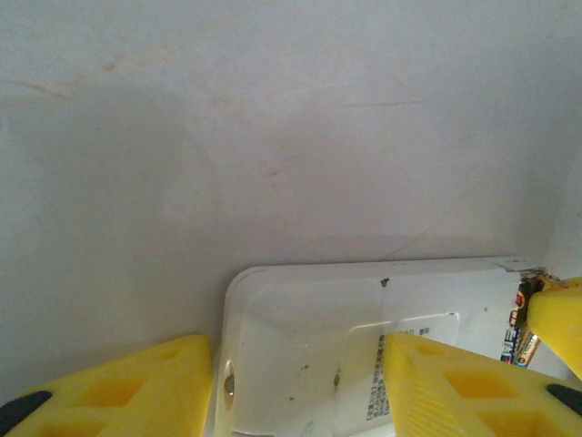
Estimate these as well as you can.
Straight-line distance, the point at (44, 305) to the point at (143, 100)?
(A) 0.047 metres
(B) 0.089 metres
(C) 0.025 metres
A
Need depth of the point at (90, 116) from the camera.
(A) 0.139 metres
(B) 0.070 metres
B
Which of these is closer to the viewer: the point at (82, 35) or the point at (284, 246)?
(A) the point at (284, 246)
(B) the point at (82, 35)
B
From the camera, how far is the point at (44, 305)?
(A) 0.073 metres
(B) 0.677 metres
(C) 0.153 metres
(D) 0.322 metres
A
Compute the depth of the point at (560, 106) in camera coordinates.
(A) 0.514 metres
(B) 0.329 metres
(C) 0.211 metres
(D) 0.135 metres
D
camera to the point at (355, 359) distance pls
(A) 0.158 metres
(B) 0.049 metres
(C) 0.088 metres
C
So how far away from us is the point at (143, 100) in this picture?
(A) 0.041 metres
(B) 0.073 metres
B
